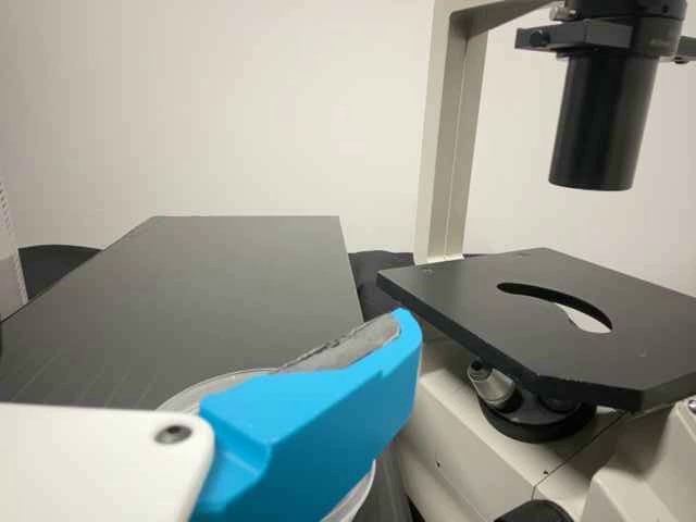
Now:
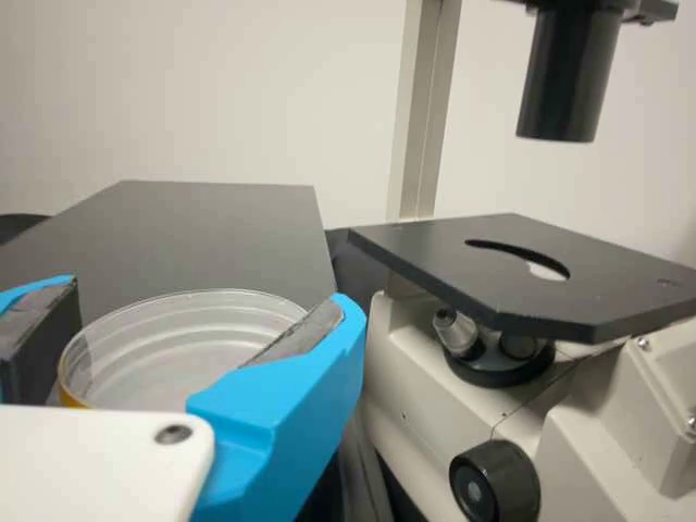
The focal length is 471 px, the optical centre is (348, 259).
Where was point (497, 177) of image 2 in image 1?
[526, 199]
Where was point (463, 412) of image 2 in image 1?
[502, 468]
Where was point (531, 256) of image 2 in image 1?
[569, 302]
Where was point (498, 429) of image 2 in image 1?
[540, 488]
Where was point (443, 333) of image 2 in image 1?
[478, 384]
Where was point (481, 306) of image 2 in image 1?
[519, 366]
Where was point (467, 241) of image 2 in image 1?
[499, 286]
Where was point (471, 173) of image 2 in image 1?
[499, 196]
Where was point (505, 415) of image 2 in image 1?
[546, 474]
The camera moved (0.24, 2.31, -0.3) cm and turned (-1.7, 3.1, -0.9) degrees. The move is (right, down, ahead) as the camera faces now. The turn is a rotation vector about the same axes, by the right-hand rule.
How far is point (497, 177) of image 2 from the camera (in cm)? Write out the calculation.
In image 1: (526, 199)
Lens distortion: small
Corrected for the turn = (526, 199) rotated by (1.7, -3.1, 0.9) degrees = (499, 189)
Shift in y = 189 - 177 = 12 px
Pixels from centre = 189 - 259 = -70 px
Depth = (focal length · move down - pixels from centre · move ahead) / shift = (471 · 2.31 - (-70) · (-0.3)) / 12 = (1088.01 - 21) / 12 = 1067.01 / 12 = 88.9 cm
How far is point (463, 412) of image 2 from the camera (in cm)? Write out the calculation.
In image 1: (502, 468)
Lens distortion: small
Corrected for the turn = (502, 468) rotated by (1.7, -3.1, 0.9) degrees = (469, 450)
Shift in y = 450 - 412 = 38 px
Pixels from centre = 450 - 259 = 191 px
Depth = (focal length · move down - pixels from centre · move ahead) / shift = (471 · 2.31 - 191 · (-0.3)) / 38 = (1088.01 - (-57.3)) / 38 = 1145.31 / 38 = 30.1 cm
